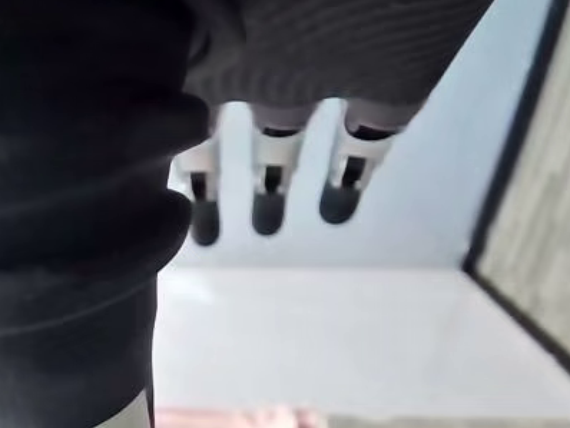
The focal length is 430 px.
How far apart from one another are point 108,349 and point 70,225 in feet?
0.067

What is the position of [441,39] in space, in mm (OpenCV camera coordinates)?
(26, -29, 81)

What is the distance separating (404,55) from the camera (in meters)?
0.082

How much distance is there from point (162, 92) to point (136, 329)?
0.035 metres

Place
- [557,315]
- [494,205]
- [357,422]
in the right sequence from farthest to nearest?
[494,205]
[557,315]
[357,422]

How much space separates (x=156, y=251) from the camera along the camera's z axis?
59 mm

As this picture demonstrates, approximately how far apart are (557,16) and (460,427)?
1.082m

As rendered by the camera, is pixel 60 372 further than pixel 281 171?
No

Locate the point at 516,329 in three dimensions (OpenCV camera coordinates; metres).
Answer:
(0.571, 0.292, 1.109)

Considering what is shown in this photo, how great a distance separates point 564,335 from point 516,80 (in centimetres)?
63.4

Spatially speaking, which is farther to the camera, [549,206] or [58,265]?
[549,206]

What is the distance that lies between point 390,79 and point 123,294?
0.210 feet

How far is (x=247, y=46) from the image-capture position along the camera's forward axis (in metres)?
0.074

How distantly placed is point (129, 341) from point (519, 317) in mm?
1237

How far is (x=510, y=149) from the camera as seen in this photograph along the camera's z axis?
118.7cm

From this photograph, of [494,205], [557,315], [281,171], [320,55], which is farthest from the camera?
[494,205]

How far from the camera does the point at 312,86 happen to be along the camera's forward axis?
0.089 meters

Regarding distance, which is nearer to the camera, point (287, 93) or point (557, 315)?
point (287, 93)

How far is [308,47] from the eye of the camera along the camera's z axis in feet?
0.257

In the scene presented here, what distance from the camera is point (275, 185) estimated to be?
0.518 ft

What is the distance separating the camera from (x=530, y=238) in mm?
1093

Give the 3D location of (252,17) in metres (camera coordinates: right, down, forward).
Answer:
(-0.005, -0.029, 0.069)

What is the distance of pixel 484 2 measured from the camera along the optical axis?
7.6 cm
